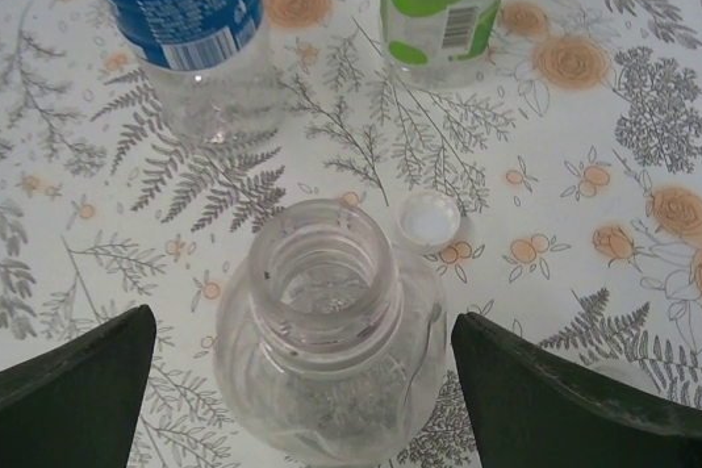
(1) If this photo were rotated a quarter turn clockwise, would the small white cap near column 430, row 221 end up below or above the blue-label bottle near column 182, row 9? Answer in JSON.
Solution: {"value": "below"}
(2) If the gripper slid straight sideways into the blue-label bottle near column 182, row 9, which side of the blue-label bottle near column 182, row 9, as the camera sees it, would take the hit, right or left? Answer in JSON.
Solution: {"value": "right"}
